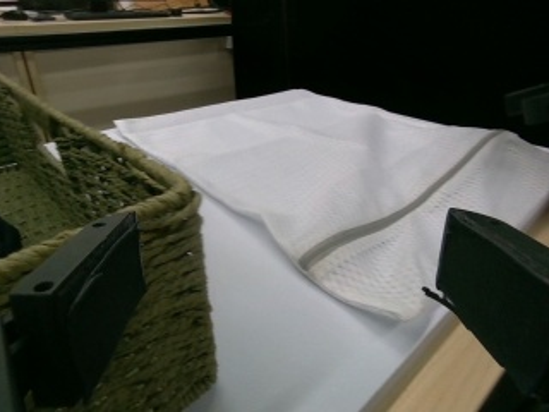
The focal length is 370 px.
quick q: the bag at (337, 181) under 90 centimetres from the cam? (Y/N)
Y

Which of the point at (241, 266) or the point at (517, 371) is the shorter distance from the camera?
That would be the point at (517, 371).

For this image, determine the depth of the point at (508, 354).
The depth is 7.6 centimetres.

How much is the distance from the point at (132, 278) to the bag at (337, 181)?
Around 33.3 centimetres, point to point.

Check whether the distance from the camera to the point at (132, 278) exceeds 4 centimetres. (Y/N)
Y

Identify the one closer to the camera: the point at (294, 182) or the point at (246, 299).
The point at (246, 299) is nearer.

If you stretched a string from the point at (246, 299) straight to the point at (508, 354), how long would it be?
I get 19.2 centimetres.

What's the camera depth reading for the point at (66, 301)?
6.1 centimetres from the camera.

